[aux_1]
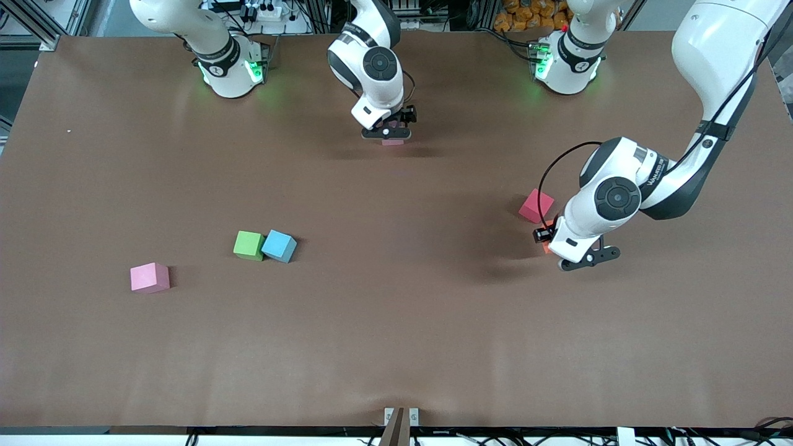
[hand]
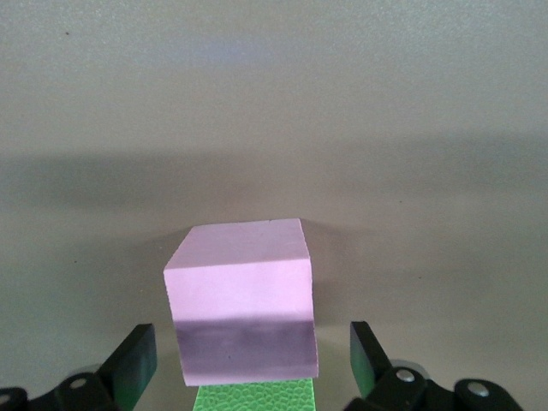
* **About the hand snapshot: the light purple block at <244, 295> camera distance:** 13.1cm
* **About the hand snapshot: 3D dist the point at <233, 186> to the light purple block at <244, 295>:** 7.1cm
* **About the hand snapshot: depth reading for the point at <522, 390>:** 23.2cm
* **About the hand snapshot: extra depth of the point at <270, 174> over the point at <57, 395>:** 8.4cm
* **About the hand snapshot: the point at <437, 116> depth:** 17.0cm
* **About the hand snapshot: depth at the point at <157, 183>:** 18.2cm
